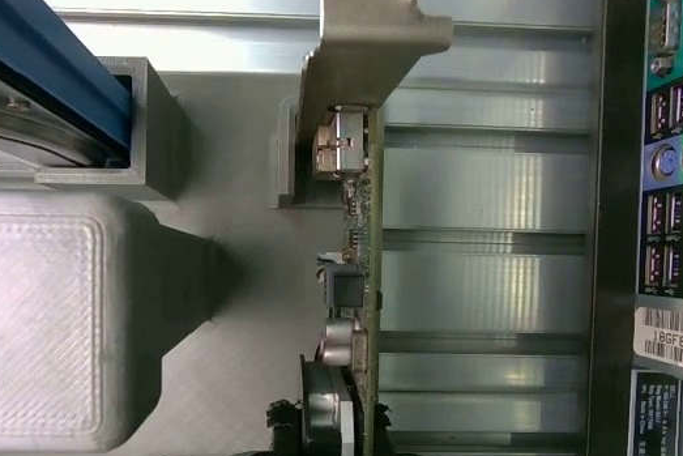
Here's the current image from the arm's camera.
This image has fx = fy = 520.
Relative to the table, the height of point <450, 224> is 0.0cm.
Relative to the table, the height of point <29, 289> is 14.3cm.
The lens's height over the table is 19.6cm.
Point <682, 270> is 3.8cm above the table.
